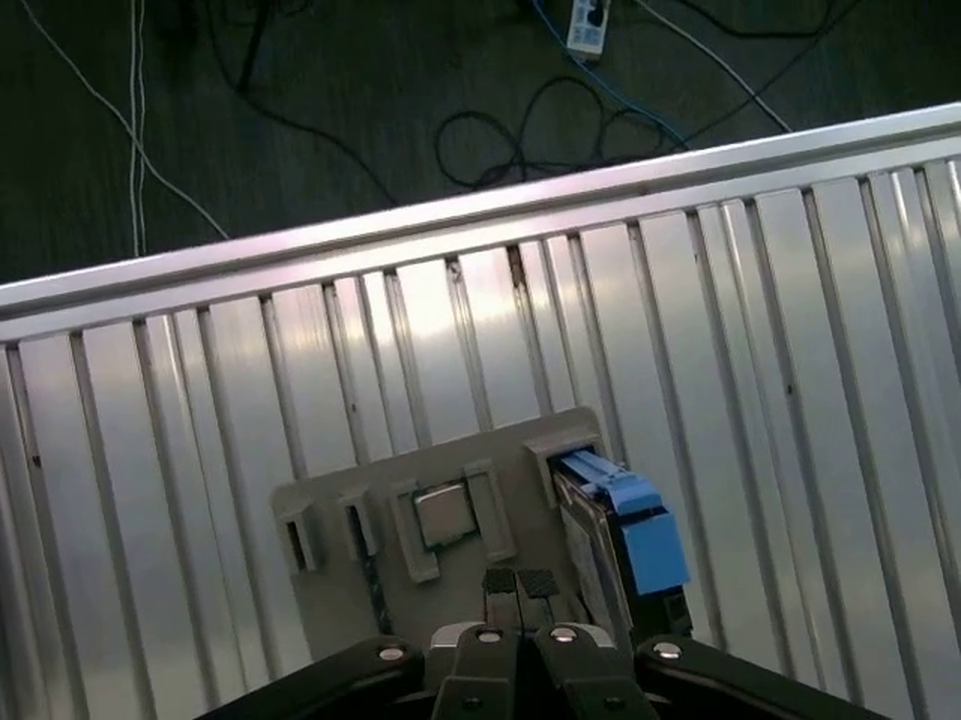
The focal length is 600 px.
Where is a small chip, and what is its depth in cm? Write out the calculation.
Position in the image: (445, 513)
Edges: (437, 487), (451, 541)
Size in the image = √((451 − 437)² + (541 − 487)²) = 56 px
Actual size ≈ 3.3 cm
Depth = focal length × actual size / size in the image = 600 × 3.3 / 56 = 35.4 cm
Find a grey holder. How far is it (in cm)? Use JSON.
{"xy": [338, 608], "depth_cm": 36.2}
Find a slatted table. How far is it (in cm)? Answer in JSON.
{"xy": [751, 375], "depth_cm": 38.6}
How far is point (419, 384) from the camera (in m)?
0.38
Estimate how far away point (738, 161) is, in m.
0.39
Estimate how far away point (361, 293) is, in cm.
38.0
